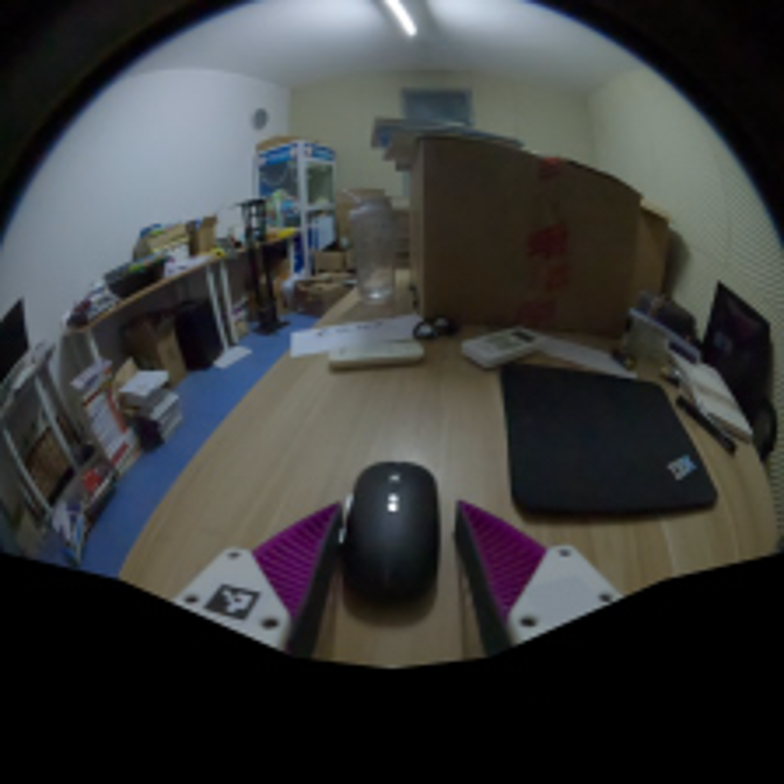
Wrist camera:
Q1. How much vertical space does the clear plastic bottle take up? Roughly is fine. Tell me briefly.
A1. The clear plastic bottle stands 19 cm high.

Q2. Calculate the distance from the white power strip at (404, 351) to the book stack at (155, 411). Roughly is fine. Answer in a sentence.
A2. Going straight from the white power strip at (404, 351) to the book stack at (155, 411) covers 146 cm.

